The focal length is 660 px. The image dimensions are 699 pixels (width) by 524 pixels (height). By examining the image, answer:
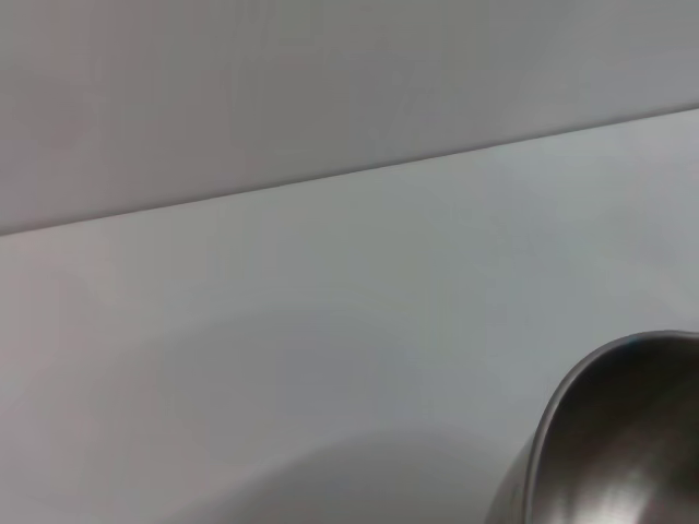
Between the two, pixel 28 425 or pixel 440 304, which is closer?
pixel 28 425

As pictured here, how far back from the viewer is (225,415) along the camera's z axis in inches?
12.62

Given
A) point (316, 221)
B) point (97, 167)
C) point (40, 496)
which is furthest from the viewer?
point (316, 221)

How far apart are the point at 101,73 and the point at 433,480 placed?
0.245 metres

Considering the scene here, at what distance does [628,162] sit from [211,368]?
15.07 inches

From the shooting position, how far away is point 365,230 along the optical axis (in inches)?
16.61

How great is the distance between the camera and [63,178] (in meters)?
0.339

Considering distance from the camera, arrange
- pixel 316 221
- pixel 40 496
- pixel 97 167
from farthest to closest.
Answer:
1. pixel 316 221
2. pixel 97 167
3. pixel 40 496

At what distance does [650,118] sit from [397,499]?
0.431m

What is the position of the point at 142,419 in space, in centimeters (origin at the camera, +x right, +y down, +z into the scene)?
(-9.2, 7.2, 30.9)

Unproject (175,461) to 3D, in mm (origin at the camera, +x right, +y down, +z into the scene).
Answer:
(-75, 88, 301)

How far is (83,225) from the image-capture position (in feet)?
1.216

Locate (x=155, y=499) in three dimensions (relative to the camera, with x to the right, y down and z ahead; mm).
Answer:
(-80, 101, 288)

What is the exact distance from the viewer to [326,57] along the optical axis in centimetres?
35.1

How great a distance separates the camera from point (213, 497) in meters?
0.295

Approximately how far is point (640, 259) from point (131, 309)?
336mm

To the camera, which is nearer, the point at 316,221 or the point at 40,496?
the point at 40,496

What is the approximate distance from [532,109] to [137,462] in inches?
13.83

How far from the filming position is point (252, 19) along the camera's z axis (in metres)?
0.310

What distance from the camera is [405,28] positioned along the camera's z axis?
1.178 ft

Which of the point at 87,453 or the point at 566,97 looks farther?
the point at 566,97

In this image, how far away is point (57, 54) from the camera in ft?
0.933

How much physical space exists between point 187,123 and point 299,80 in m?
0.064
